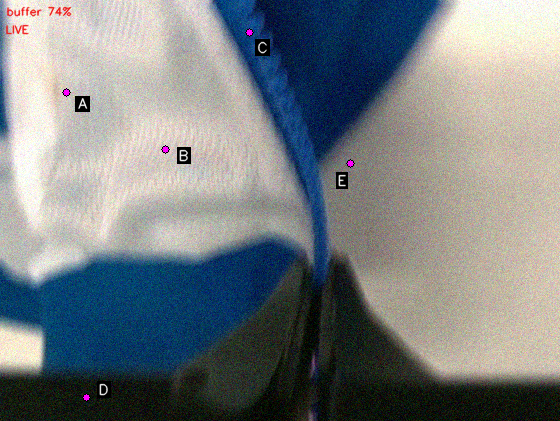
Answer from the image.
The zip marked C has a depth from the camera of 5.0in.
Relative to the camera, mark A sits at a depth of 6.3in.
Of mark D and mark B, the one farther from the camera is mark B.
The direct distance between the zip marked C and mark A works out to 2.4in.
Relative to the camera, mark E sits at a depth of 9.6in.
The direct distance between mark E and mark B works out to 4.1in.
